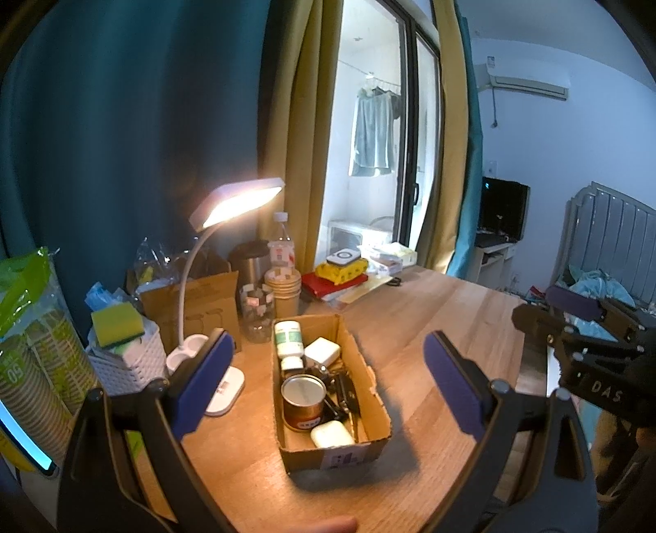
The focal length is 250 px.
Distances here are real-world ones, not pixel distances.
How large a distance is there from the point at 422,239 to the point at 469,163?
50.8cm

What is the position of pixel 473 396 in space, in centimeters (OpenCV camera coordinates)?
(4.9, 4.4, 6.5)

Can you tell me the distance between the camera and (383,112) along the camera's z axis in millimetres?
1755

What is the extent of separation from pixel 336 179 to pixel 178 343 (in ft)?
8.139

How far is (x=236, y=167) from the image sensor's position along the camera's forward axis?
0.449 meters

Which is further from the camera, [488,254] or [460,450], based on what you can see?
[488,254]

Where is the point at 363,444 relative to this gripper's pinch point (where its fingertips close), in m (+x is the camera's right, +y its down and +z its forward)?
(0.039, 0.151, 0.080)

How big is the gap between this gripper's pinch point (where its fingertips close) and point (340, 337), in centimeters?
32.9

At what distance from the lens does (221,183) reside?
433mm

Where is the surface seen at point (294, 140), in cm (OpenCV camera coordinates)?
(-7.3, -28.6, 52.9)

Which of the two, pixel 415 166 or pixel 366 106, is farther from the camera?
pixel 366 106

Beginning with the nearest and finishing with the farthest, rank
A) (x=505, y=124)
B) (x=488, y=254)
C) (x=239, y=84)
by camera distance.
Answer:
(x=239, y=84)
(x=488, y=254)
(x=505, y=124)

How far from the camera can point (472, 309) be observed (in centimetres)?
58.7

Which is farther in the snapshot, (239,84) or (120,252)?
(239,84)

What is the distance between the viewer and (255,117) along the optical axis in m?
0.438

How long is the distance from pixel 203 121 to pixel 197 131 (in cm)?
2.3

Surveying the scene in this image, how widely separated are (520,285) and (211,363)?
98.73 inches

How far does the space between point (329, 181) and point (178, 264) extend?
92.25 inches

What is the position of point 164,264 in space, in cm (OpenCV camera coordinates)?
(-27.4, 0.0, 36.3)

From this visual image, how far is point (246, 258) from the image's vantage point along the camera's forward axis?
487mm

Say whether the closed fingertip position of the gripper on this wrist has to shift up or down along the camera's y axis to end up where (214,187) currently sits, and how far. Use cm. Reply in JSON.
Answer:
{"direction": "up", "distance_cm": 18.0}

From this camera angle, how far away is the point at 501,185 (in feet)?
5.091

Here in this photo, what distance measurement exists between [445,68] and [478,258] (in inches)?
44.24

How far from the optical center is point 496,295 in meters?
0.650

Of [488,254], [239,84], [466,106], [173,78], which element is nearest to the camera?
[173,78]

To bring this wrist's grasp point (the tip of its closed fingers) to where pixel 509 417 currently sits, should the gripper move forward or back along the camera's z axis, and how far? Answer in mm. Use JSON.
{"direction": "back", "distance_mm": 81}

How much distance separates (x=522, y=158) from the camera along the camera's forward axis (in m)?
1.520
